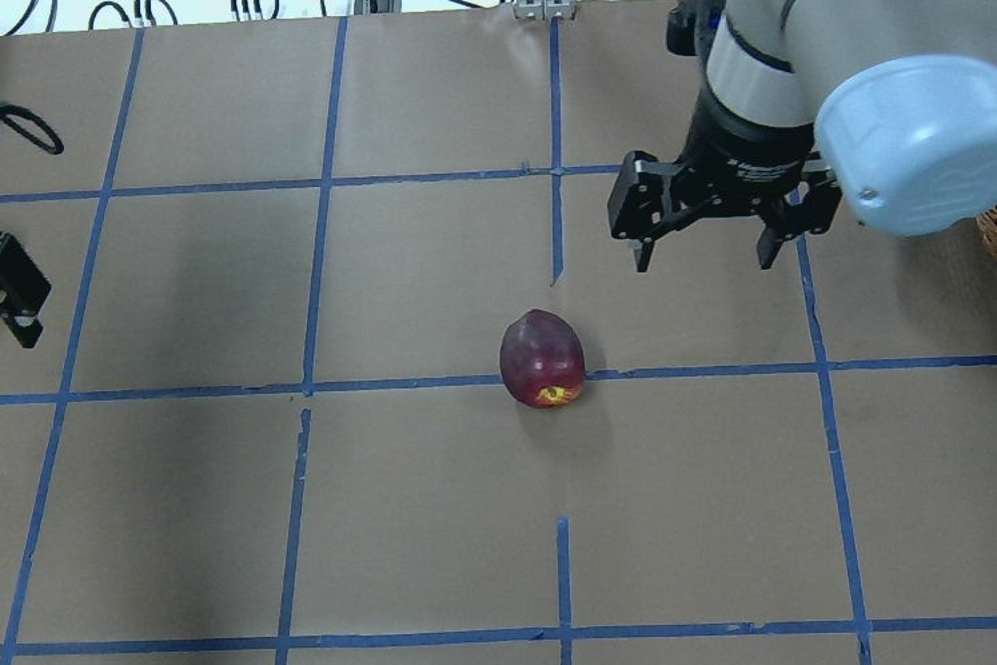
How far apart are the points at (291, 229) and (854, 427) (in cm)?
59.6
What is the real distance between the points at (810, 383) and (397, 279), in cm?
41.7
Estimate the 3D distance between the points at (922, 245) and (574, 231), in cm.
34.4
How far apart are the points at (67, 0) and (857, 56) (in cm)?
120.5
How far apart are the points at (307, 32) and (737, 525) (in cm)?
74.7
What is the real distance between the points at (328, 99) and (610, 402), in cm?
48.2
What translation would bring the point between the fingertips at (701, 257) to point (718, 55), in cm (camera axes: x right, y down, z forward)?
-2.2, -8.3, -17.9
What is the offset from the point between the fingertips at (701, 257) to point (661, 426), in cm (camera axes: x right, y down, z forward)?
-0.6, 13.1, 17.5
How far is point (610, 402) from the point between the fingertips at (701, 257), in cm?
22.2
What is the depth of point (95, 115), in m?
1.047
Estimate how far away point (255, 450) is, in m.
0.872
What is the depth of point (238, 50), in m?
1.084
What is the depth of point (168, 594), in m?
0.818
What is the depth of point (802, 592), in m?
0.790
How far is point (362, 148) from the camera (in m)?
1.008
